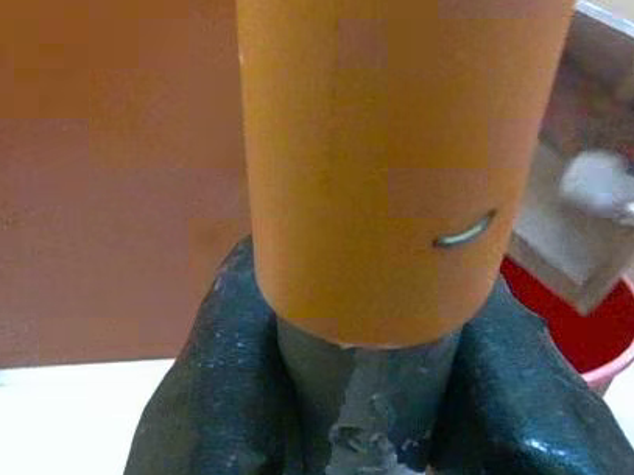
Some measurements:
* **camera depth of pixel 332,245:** 0.055 m.
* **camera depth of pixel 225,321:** 0.068 m.
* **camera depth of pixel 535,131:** 0.060 m.
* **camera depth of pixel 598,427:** 0.061 m.
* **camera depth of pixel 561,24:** 0.056 m.
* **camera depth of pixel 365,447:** 0.070 m.
